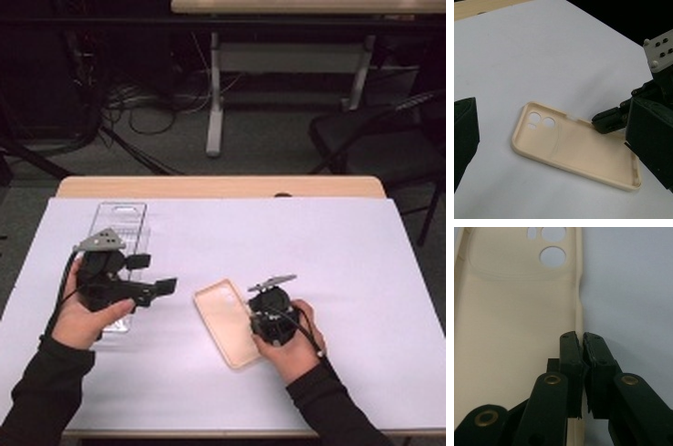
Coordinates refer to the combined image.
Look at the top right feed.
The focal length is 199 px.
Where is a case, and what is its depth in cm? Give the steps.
Location: (575, 148)
Endpoints: (517, 125), (637, 166)
Apparent size = √((637 - 517)² + (166 - 125)²) = 127 px
True size ≈ 17.1 cm
Depth = focal length × true size / apparent size = 199 × 17.1 / 127 = 26.8 cm
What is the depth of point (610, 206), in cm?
22.5
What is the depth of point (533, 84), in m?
0.318
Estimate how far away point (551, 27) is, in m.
0.447
